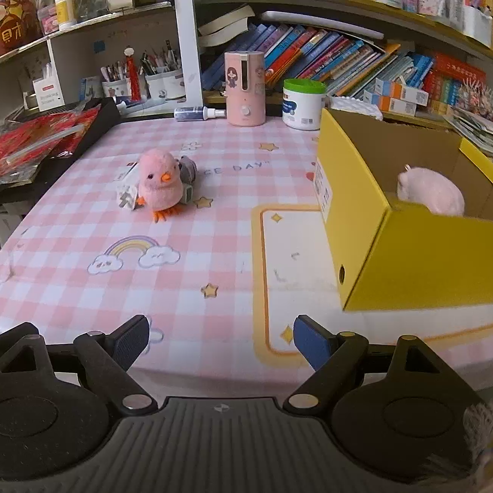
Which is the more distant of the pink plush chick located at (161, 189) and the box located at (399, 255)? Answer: Probably the pink plush chick.
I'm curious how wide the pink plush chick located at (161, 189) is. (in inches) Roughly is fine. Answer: That'd be about 2 inches.
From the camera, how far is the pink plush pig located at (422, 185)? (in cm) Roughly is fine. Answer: Roughly 29 centimeters from the viewpoint.
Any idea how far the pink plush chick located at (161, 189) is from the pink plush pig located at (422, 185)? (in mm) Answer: Somewhere around 332 millimeters.
